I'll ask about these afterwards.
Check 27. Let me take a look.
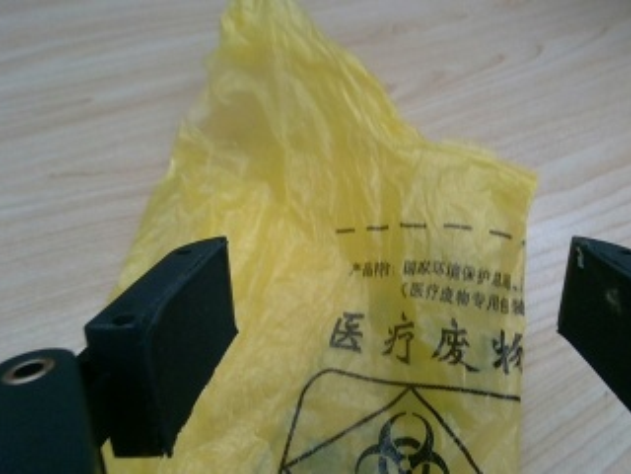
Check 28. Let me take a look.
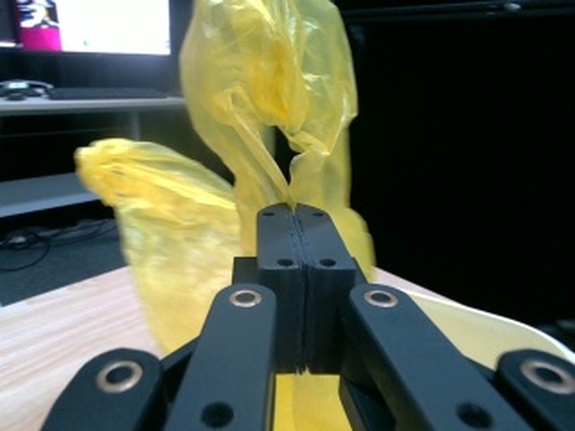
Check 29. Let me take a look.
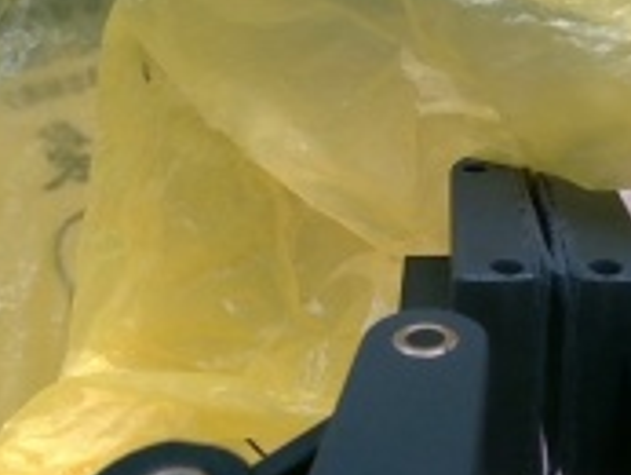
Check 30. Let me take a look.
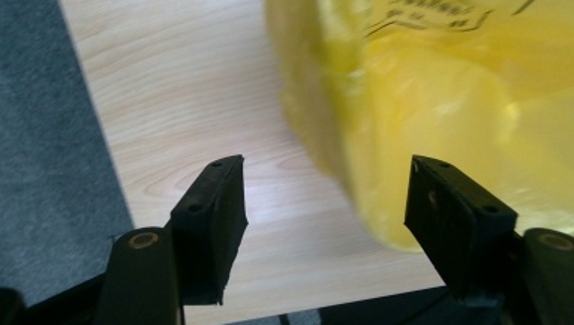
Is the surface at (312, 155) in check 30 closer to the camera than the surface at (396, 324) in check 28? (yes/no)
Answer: no
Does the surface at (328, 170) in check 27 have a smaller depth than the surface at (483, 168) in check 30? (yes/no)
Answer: yes
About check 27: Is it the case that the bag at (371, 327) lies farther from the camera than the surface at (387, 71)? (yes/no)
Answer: no
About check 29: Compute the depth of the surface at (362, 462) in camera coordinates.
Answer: 0.060 meters
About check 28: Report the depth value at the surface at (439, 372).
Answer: 0.057 meters
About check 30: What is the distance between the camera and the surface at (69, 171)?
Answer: 0.946 meters
